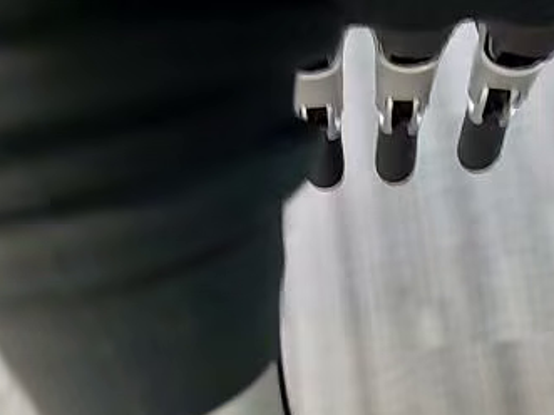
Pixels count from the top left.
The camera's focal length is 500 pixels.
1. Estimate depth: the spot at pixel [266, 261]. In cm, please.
around 7.5 centimeters
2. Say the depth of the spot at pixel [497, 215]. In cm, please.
around 55.8 centimeters
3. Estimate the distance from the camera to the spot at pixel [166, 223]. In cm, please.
around 6.1 centimeters
